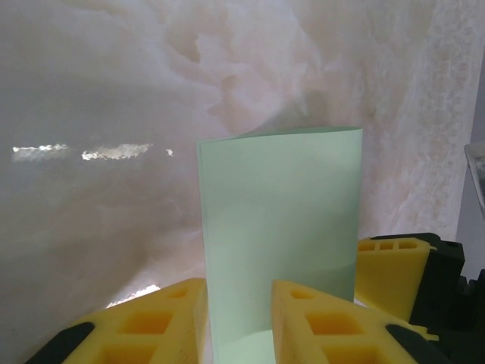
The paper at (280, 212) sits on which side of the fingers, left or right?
Right
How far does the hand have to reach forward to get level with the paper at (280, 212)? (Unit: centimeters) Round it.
~3 cm
